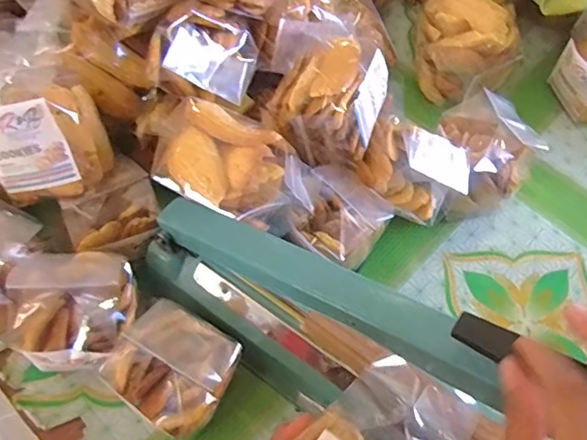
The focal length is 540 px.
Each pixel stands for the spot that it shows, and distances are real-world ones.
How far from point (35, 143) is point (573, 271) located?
0.525m

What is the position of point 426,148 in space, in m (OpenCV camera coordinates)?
(0.120, -0.065, 0.488)

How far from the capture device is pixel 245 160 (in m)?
0.430

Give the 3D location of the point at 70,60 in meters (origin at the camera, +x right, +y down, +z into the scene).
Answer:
(-0.196, -0.141, 0.477)

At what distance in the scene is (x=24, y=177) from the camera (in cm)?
45.9

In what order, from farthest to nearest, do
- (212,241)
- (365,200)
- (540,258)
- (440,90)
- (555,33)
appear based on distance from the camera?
(555,33)
(440,90)
(540,258)
(365,200)
(212,241)

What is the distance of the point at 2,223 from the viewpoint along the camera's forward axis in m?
0.445

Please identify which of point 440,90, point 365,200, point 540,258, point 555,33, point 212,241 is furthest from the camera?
point 555,33

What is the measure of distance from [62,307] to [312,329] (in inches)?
7.69

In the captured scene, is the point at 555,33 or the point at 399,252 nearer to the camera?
the point at 399,252

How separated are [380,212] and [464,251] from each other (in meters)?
0.132

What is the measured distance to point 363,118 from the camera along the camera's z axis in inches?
18.76

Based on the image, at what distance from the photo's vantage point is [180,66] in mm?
455

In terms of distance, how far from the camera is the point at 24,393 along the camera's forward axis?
0.479m

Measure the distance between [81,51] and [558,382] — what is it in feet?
1.458

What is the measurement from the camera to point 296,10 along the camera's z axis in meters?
0.521

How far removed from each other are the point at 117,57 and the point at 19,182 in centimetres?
14.3

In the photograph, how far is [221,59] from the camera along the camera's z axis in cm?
48.0

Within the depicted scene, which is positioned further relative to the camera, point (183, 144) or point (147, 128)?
point (147, 128)

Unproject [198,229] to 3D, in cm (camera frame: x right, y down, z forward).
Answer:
(-7.5, 0.7, 43.7)

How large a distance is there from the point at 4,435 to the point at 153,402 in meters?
0.807

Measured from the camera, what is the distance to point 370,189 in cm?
49.4

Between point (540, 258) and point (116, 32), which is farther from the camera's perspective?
point (540, 258)
